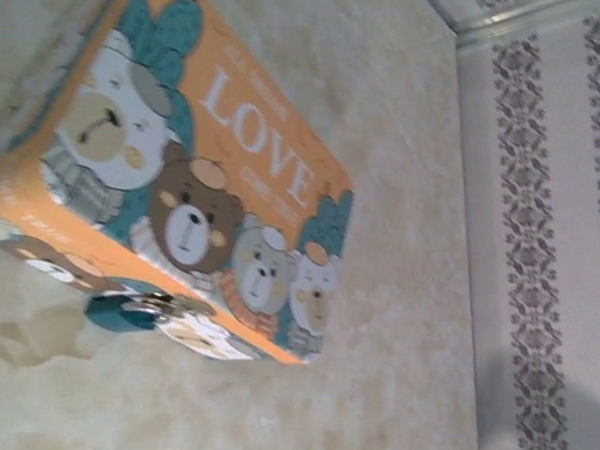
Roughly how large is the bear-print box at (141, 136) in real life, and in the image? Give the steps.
Real size ≈ 18.1 cm
Endpoints: (25, 71), (341, 249)
Apparent size = √((341 - 25)² + (249 - 71)²) = 363 px
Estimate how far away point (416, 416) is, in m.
0.58
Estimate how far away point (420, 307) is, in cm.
60.6
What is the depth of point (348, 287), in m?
0.47
